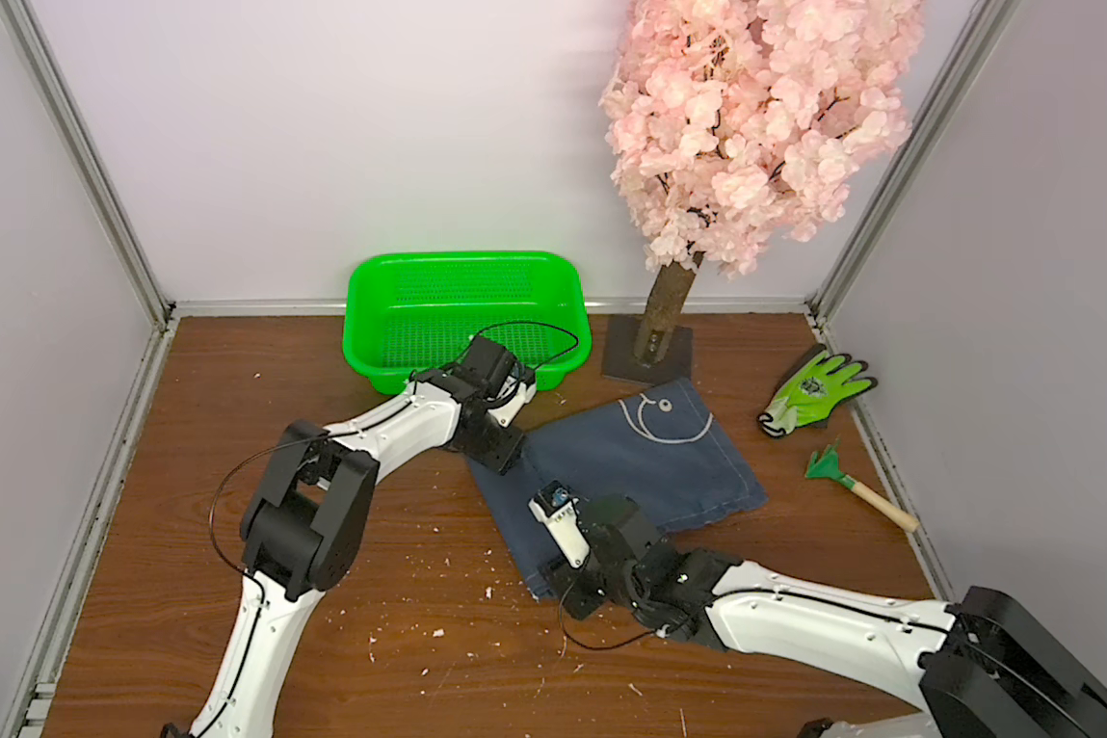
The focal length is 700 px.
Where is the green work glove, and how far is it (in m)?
(819, 385), 1.097 m
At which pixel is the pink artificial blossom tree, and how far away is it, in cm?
(761, 35), 66.9 cm
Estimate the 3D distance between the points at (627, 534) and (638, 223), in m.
0.443
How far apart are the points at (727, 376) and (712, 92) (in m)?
0.535
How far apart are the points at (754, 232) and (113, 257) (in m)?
0.962
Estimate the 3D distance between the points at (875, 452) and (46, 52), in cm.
131.6
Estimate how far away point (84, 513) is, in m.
1.042
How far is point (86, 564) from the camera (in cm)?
96.5
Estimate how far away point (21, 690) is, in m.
0.884
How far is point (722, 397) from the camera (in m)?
1.099
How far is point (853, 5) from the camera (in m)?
0.626
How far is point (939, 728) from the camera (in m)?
0.444
